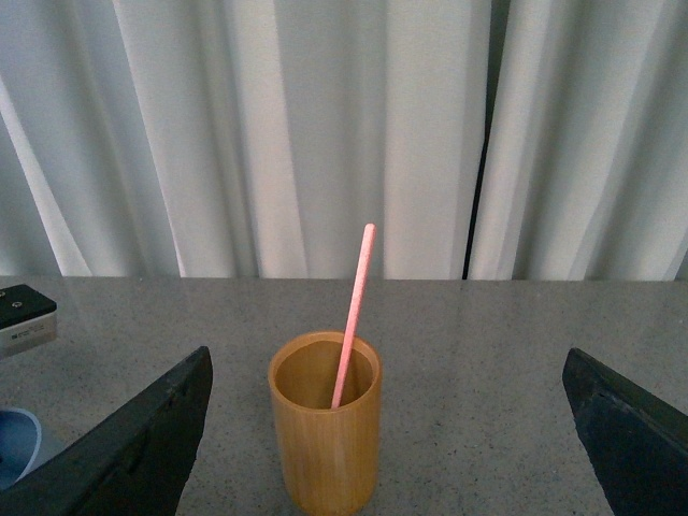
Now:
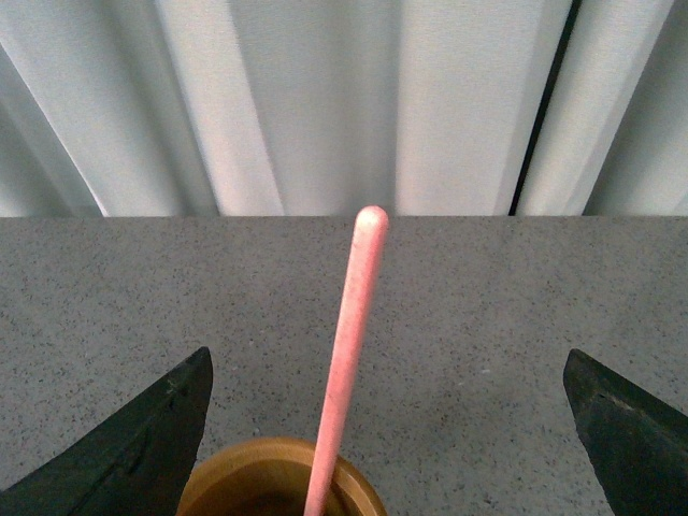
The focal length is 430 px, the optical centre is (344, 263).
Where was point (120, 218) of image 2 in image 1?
[194, 279]
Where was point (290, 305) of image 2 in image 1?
[315, 328]
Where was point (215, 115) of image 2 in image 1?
[271, 210]
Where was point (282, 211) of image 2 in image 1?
[306, 275]
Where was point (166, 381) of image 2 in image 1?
on the gripper
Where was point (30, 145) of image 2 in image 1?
[135, 229]
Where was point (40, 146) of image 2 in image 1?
[142, 230]
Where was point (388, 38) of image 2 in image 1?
[378, 169]
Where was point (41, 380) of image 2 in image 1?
[153, 366]
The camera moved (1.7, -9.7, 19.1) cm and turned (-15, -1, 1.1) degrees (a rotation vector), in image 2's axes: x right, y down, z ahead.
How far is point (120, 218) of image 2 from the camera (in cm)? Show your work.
In image 1: (194, 279)
Lens distortion: small
Corrected for the turn = (194, 279) rotated by (15, 1, -1.1) degrees = (198, 168)
Disparity in x = 198 − 120 = 78 px
Pixels from centre = 198 − 344 = -146 px
Depth = (focal length × move right − pixels from centre × move ahead) / disparity = (430 × 1.7 − (-146) × 19.1) / 78 = (731 − (-2788.6)) / 78 = 3519.6 / 78 = 45.1 cm
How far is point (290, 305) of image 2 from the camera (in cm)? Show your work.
In image 1: (315, 328)
Lens distortion: small
Corrected for the turn = (315, 328) rotated by (15, 1, -1.1) degrees = (323, 215)
Disparity in y = 215 − 305 = -90 px
Pixels from centre = 215 − 263 = -48 px
Depth = (focal length × move down − pixels from centre × move ahead) / disparity = (430 × (-9.7) − (-48) × 19.1) / (-90) = (-4171 − (-916.8)) / (-90) = -3254.2 / (-90) = 36.2 cm
